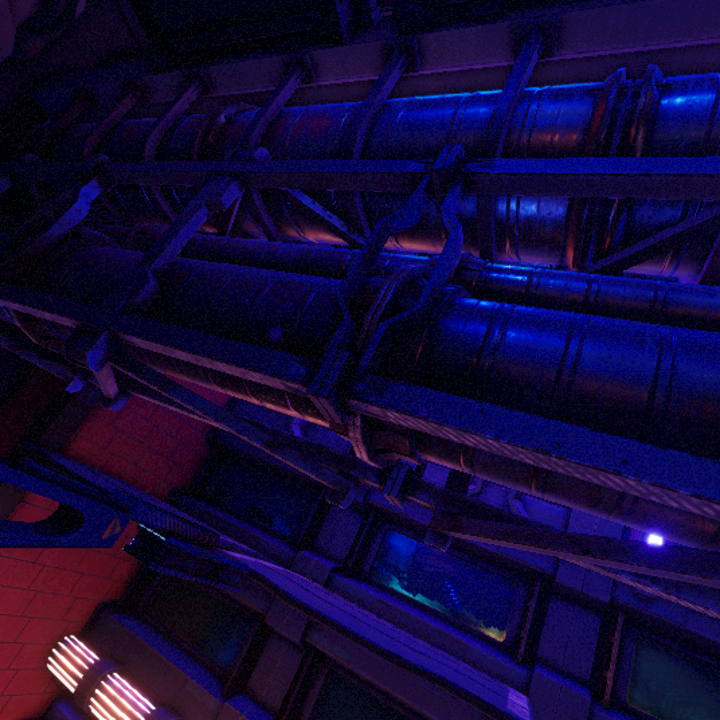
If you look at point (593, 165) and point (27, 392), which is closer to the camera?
point (593, 165)

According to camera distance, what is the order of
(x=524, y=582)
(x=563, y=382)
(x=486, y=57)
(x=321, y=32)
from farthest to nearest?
(x=524, y=582), (x=321, y=32), (x=486, y=57), (x=563, y=382)

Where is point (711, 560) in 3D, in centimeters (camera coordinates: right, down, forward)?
(165, 95, 198)

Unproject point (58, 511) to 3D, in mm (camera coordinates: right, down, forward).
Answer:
(-1128, 568, 1585)

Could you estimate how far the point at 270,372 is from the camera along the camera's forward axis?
292 cm

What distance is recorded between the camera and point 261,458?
11.2m

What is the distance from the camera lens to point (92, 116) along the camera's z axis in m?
8.84

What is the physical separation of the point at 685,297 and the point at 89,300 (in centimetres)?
579

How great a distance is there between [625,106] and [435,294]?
8.53ft

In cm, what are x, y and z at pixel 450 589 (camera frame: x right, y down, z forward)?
(191, 483, 883)

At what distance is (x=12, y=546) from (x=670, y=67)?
6.20m

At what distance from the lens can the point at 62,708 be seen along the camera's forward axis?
9280 millimetres

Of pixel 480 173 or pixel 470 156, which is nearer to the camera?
pixel 480 173

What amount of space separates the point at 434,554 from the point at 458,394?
25.3 feet

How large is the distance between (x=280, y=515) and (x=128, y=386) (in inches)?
239

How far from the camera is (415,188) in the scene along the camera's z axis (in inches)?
152

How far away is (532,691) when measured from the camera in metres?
6.90

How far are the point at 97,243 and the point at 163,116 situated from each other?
2206mm

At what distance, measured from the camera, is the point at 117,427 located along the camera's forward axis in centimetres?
961

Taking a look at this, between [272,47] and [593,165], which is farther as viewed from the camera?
[272,47]

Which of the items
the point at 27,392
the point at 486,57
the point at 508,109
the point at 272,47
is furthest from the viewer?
the point at 27,392

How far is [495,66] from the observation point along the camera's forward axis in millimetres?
5023

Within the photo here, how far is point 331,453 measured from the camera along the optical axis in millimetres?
4618
